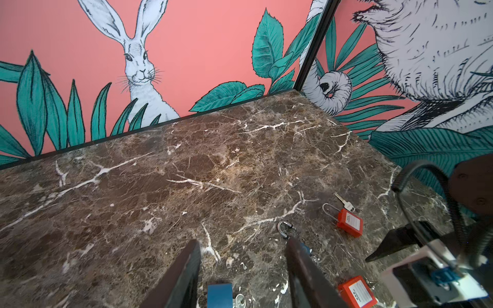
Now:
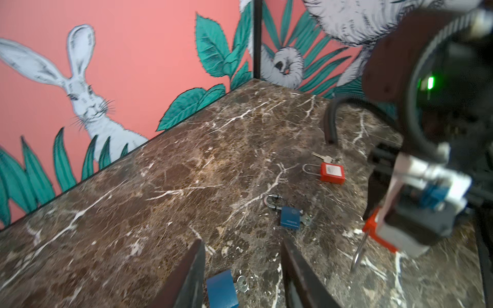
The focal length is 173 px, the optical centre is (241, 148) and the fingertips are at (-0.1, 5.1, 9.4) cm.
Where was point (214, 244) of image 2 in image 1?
[220, 251]
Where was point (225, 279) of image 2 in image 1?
[225, 290]
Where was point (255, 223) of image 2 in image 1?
[263, 245]
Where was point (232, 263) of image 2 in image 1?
[233, 277]
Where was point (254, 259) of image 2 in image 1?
[255, 281]
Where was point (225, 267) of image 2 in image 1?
[226, 278]
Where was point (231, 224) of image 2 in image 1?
[240, 237]
